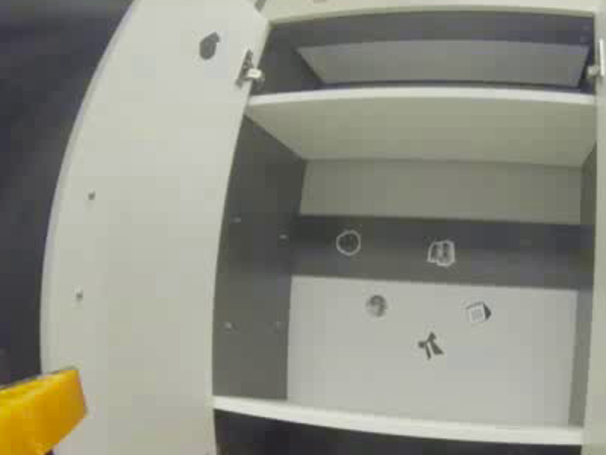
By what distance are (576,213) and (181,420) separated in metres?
0.710

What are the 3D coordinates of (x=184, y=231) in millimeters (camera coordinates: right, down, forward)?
(-150, 1, 595)

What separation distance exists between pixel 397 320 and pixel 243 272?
0.935 ft

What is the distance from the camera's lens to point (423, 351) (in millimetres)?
779

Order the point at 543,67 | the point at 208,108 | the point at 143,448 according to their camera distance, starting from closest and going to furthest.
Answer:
1. the point at 143,448
2. the point at 208,108
3. the point at 543,67

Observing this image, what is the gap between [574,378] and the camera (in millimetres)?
633

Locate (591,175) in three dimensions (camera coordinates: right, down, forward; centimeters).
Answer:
(42.2, -10.2, 63.6)

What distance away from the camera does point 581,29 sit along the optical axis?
586mm

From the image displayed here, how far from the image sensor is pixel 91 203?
0.459 m

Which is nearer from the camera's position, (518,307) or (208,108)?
(208,108)

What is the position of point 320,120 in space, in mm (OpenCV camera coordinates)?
(17, -182, 733)

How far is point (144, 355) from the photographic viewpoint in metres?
0.512

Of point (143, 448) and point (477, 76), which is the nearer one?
point (143, 448)

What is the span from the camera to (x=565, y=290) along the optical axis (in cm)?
70.6

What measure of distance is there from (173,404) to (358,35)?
2.152ft

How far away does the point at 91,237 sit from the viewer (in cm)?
46.0

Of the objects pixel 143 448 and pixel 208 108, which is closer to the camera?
pixel 143 448

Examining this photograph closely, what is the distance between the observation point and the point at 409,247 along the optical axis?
83.1cm

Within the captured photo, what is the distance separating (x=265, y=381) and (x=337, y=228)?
12.97 inches

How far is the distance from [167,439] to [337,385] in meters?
0.390

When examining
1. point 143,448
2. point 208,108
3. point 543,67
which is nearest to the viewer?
point 143,448

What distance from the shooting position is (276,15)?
0.723 m

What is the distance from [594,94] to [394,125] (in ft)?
0.968
